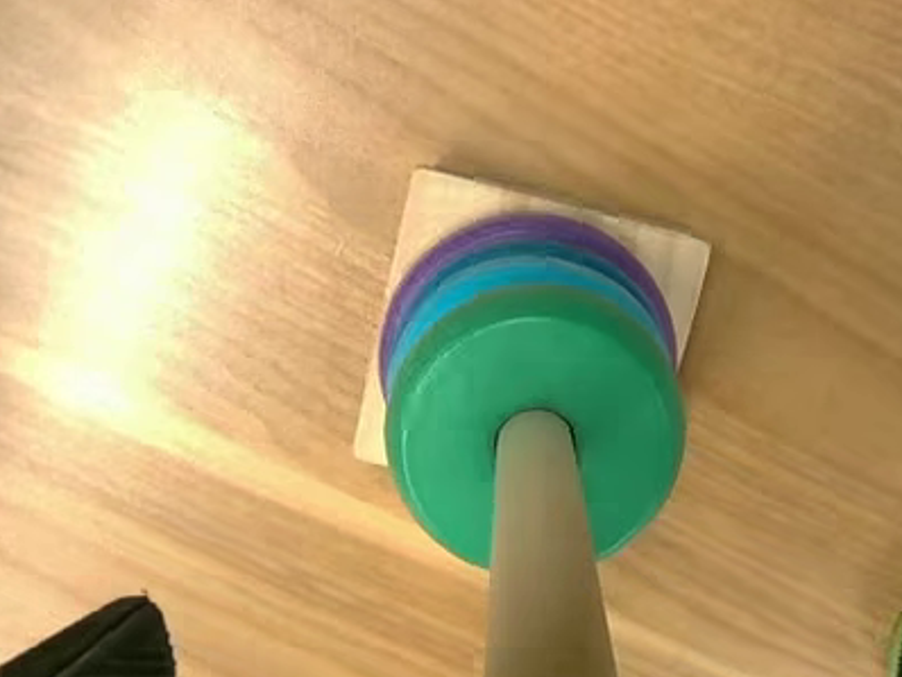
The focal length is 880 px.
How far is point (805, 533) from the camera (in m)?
0.28
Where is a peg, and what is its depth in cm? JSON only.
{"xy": [551, 605], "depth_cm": 9.7}
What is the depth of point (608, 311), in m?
0.17
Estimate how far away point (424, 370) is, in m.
0.16
